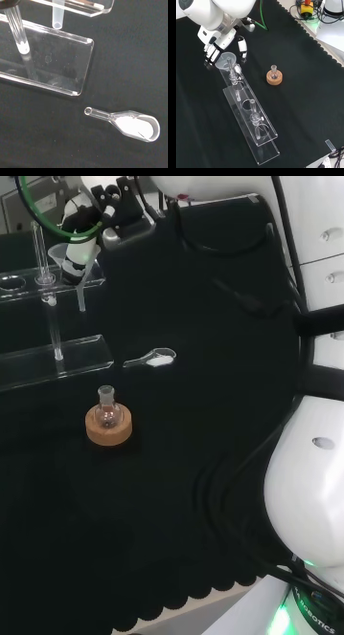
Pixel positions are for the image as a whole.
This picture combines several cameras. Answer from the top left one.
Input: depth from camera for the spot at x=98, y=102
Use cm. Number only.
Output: 31.6
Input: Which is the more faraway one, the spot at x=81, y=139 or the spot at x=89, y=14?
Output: spot at x=81, y=139
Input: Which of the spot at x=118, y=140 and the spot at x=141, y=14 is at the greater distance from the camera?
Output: spot at x=141, y=14
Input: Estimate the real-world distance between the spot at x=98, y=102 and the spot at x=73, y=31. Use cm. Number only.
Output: 12.3
